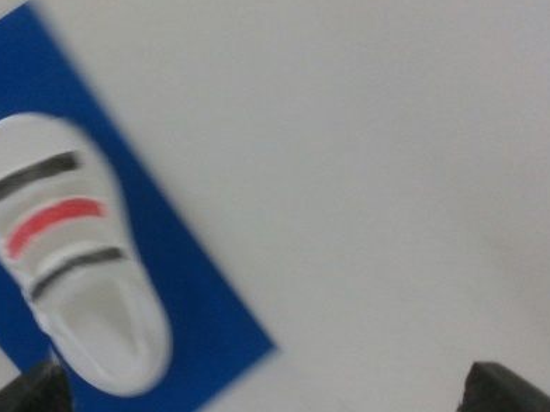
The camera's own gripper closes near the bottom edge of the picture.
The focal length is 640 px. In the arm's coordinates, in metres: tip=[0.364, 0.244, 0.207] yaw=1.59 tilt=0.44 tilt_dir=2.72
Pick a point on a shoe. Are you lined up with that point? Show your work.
Shoe: pixel (62, 252)
Going straight down, the gripper lands at: (167, 315)
Gap right in the picture ≈ -0.047 m
Gap up in the picture ≈ 0.030 m
Picture right, in the arm's axes = (cos(yaw), sin(yaw)) = (cos(1.59), sin(1.59)) = (-0.019, 1.000)
Picture up, in the arm's axes = (-sin(yaw), cos(yaw)) = (-1.000, -0.019)
Move = gap right × picture right + gap up × picture up = -0.047 × (-0.019, 1.000) + 0.030 × (-1.000, -0.019) = (-0.029, -0.048) m
New position = tip + move = (0.364, 0.244) + (-0.029, -0.048) = (0.335, 0.196) m
Distance to move = √((-0.029)² + (-0.048)²) = 0.056 m
Lined up (within 0.02 m)? 0.056 ≥ 0.02, so no
